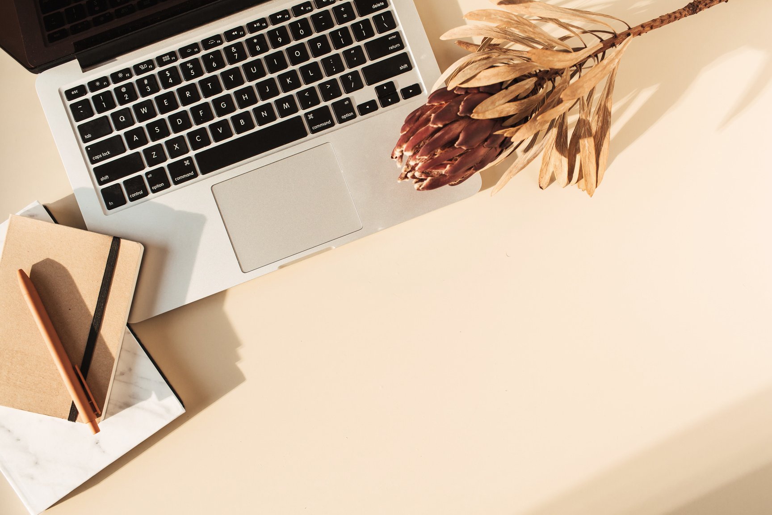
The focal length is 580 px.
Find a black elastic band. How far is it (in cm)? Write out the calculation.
Location: (98, 315)
Endpoints: (72, 421), (116, 238)
Span in the image = sqrt((116 - 72)^2 + (421 - 238)^2) = 188 px
Real span ≈ 15.0 cm
Distance = focal length * real span / span in the image = 580 * 15.0 / 188 = 46.3 cm
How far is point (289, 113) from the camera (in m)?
0.463
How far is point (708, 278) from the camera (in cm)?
48.8
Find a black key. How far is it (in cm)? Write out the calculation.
Location: (251, 145)
Endpoints: (198, 164), (304, 126)
Span in the image = sqrt((304 - 198)^2 + (164 - 126)^2) = 113 px
Real span ≈ 9.0 cm
Distance = focal length * real span / span in the image = 580 * 9.0 / 113 = 46.2 cm
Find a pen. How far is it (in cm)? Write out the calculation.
Location: (59, 353)
Endpoints: (18, 270), (97, 432)
Span in the image = sqrt((97 - 18)^2 + (432 - 270)^2) = 180 px
Real span ≈ 14.0 cm
Distance = focal length * real span / span in the image = 580 * 14.0 / 180 = 45.1 cm
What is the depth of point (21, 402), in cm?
45.5
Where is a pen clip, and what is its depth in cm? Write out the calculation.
Location: (87, 391)
Endpoints: (74, 365), (98, 415)
Span in the image = sqrt((98 - 74)^2 + (415 - 365)^2) = 55 px
Real span ≈ 4.4 cm
Distance = focal length * real span / span in the image = 580 * 4.4 / 55 = 46.4 cm
